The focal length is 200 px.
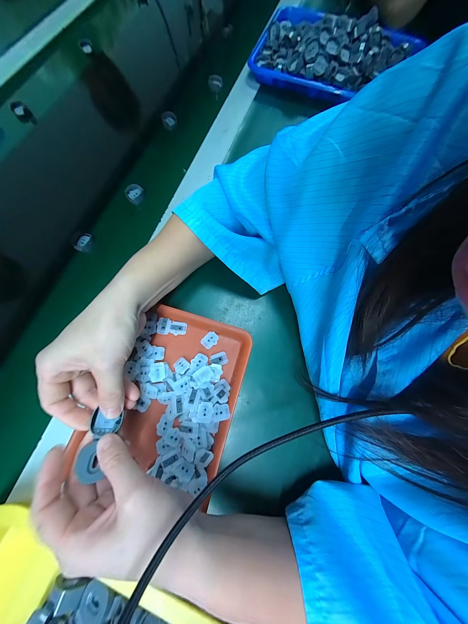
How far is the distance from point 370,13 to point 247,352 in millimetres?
715

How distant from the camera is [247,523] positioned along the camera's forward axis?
0.572 ft

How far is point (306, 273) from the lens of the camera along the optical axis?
0.209 metres

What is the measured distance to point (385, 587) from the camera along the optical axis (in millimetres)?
157

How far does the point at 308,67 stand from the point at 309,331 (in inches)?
19.41

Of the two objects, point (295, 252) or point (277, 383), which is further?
point (277, 383)

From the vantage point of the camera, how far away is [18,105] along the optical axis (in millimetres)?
368

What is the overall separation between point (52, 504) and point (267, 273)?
0.284 metres

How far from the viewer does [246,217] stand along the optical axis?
0.222 metres

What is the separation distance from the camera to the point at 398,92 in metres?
0.129

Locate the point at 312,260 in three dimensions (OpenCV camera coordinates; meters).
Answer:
(0.080, -0.053, 0.202)

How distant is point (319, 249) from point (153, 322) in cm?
21.0

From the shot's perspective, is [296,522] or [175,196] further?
[175,196]

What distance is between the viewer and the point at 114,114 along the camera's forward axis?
98.2cm

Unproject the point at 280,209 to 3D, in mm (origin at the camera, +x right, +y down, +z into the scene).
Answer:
(48, -106, 204)

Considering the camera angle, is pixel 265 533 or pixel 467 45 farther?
pixel 265 533

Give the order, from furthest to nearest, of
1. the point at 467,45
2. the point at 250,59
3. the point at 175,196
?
the point at 250,59
the point at 175,196
the point at 467,45

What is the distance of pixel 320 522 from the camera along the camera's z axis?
17.9 cm

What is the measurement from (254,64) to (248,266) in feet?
1.448

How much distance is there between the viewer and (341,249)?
0.580 ft

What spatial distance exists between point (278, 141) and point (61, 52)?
3.852 feet

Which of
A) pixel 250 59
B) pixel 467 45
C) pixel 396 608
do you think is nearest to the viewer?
pixel 467 45

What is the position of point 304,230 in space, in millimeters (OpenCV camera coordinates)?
(70, -81, 196)
